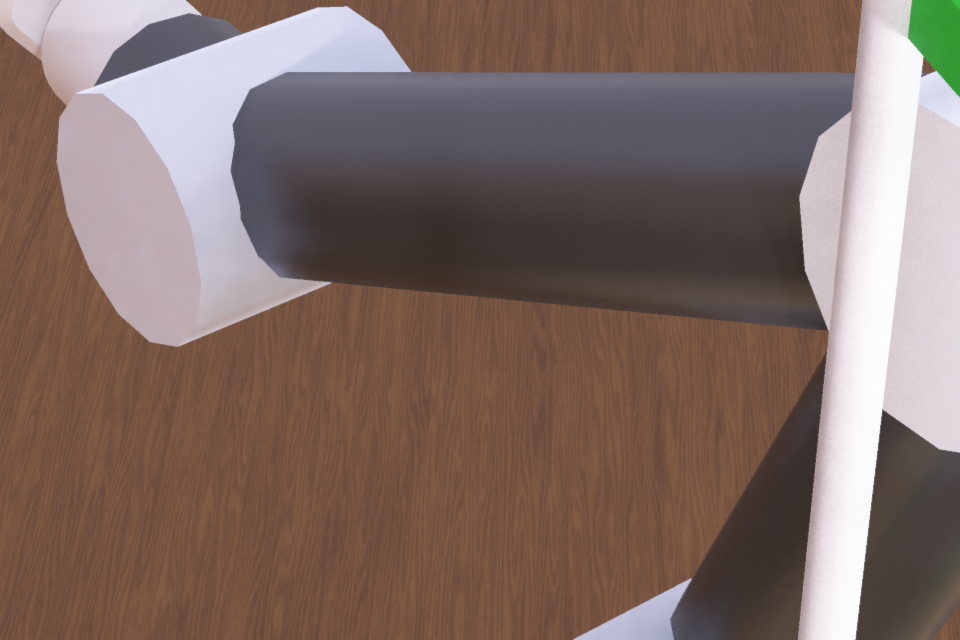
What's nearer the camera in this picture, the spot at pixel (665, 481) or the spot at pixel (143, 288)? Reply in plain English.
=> Looks like the spot at pixel (143, 288).
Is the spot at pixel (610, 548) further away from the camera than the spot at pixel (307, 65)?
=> Yes.
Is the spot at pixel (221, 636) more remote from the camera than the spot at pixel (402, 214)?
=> Yes.
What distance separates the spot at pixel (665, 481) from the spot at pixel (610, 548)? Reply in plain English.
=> About 0.4 feet, straight-line.
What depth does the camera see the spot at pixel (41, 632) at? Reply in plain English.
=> I'd estimate 7.8 feet.
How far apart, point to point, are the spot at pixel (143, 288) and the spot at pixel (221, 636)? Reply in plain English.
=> Approximately 4.3 feet.
